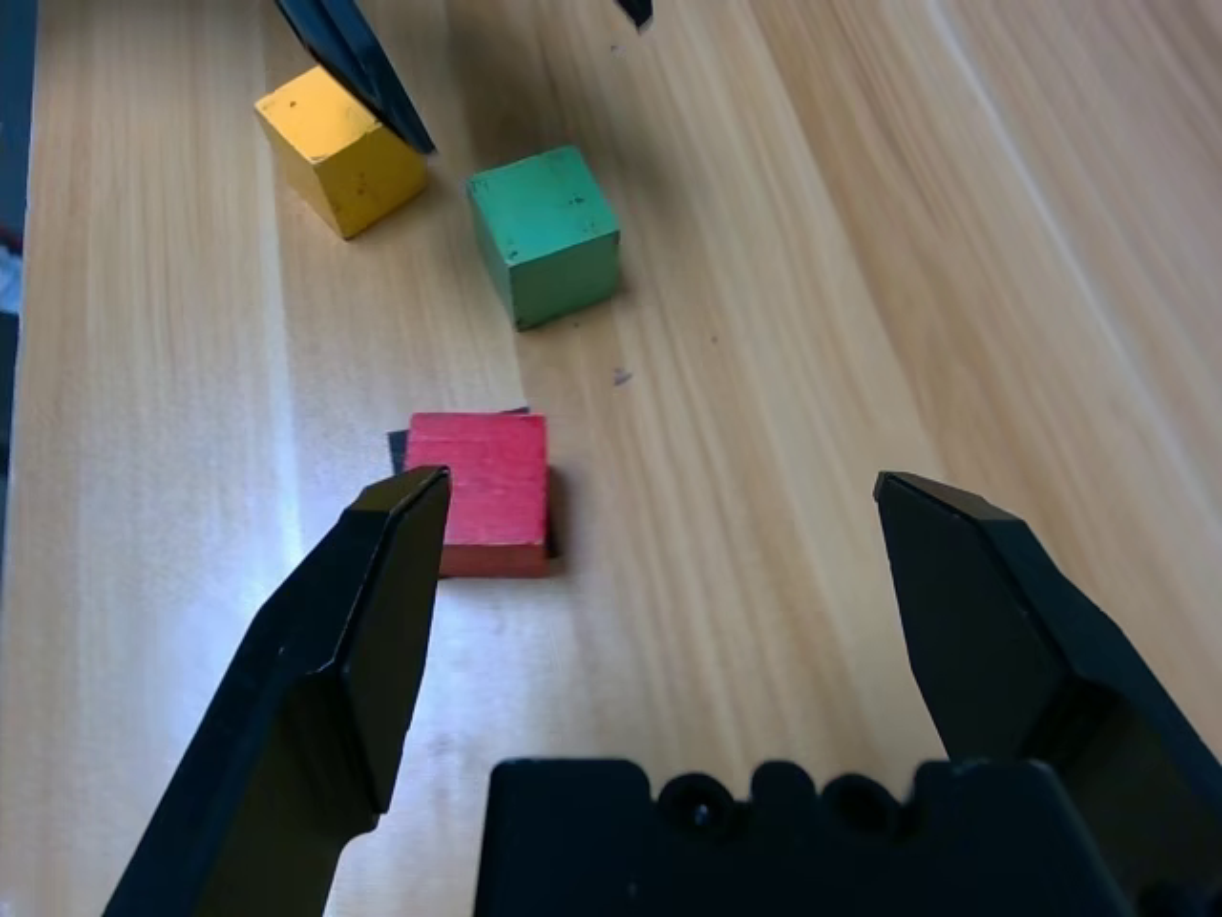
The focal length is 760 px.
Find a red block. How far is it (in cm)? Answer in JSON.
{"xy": [493, 453], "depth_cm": 22.0}
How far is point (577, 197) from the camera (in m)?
0.255
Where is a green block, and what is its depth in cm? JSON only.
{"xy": [545, 220], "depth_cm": 25.0}
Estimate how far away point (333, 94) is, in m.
0.268
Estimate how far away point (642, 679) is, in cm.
23.7
